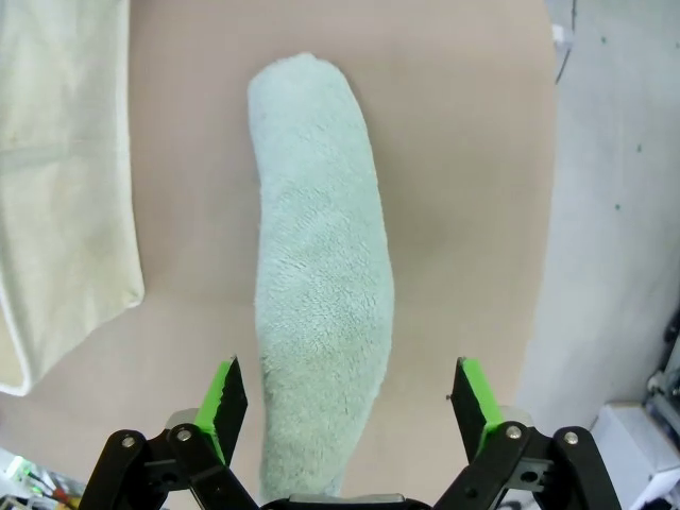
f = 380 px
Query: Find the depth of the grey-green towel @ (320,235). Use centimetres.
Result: 17.5
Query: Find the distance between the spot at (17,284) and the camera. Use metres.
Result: 0.160
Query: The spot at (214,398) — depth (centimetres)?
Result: 11.1
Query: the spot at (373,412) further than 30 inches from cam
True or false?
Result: false
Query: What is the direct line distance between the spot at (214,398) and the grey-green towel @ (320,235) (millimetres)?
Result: 90
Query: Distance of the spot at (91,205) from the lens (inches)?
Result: 9.0
